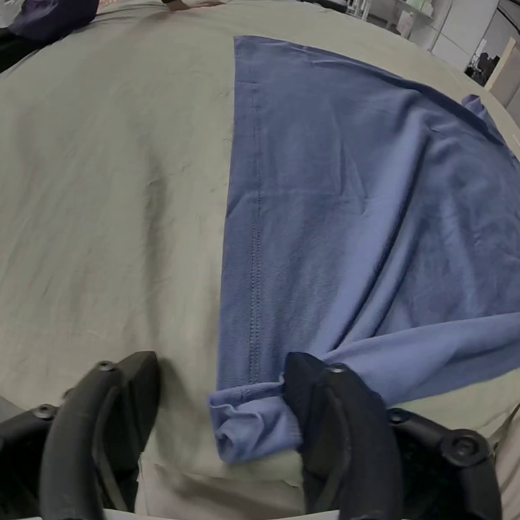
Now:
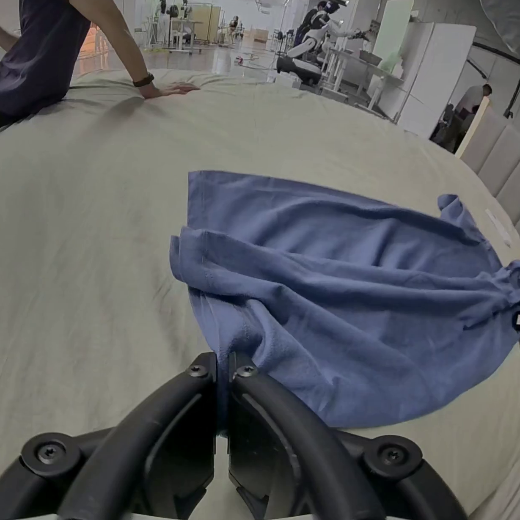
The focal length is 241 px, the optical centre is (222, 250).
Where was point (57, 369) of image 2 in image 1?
[119, 154]
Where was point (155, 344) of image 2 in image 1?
[219, 126]
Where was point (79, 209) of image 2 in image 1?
[134, 66]
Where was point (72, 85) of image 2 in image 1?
[98, 13]
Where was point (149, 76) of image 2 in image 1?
out of view
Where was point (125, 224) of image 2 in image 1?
[180, 68]
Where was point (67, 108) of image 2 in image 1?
[99, 24]
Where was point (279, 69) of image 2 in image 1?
[302, 0]
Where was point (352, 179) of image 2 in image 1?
[379, 64]
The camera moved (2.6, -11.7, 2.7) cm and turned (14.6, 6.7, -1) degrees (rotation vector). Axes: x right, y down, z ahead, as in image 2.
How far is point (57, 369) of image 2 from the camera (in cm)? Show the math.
Match in image 1: (119, 154)
Lens distortion: too large to triangulate
Depth by eye ~ 13.4 cm
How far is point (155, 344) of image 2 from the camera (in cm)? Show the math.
Match in image 1: (219, 126)
Lens distortion: too large to triangulate
Depth by eye ~ 16.0 cm
